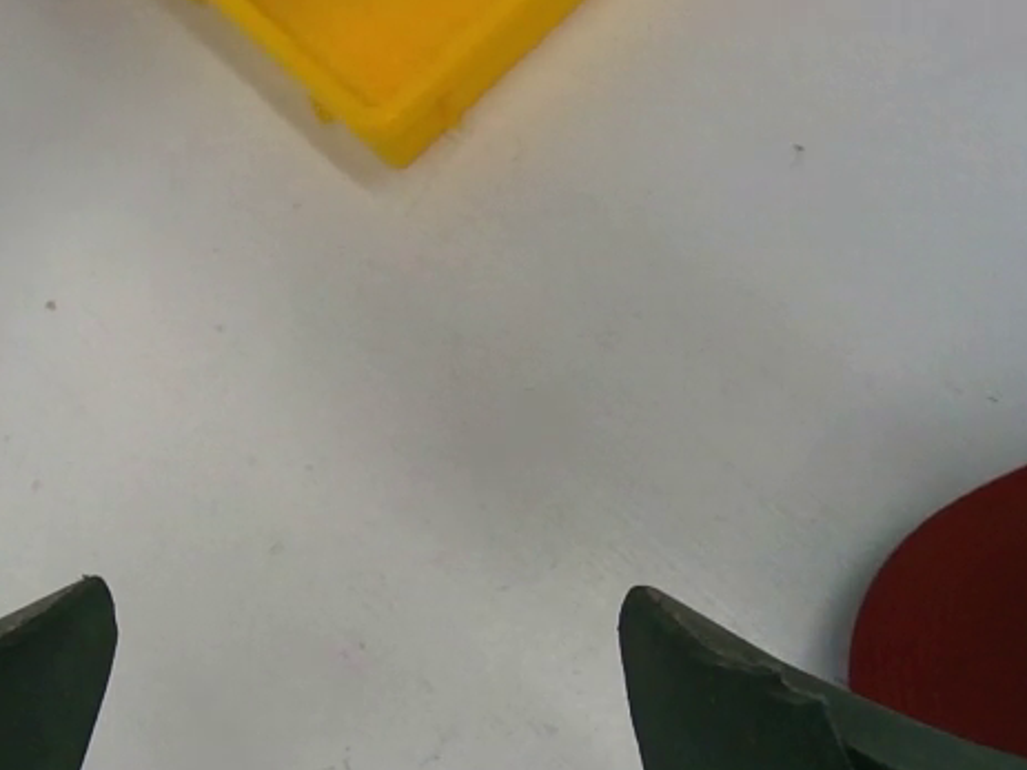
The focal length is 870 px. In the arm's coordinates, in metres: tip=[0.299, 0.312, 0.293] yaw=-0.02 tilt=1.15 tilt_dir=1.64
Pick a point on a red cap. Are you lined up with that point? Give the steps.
Red cap: at (983, 620)
Where the gripper would land, going straight down: (495, 690)
Error right in the picture: about 0.181 m
Error up in the picture: about 0.021 m
Picture right, in the arm's axes = (cos(yaw), sin(yaw)) = (cos(-0.02), sin(-0.02)) = (1.000, -0.020)
Picture up, in the arm's axes = (-sin(yaw), cos(yaw)) = (0.020, 1.000)
Move = error right * picture right + error up * picture up = 0.181 * (1.000, -0.020) + 0.021 * (0.020, 1.000) = (0.181, 0.017) m
Goal = tip + move = (0.299, 0.312) + (0.181, 0.017) = (0.480, 0.329) m
Distance to move = sqrt(0.181^2 + 0.017^2) = 0.182 m
Lined up (within 0.02 m)? 0.182 >= 0.02, so no
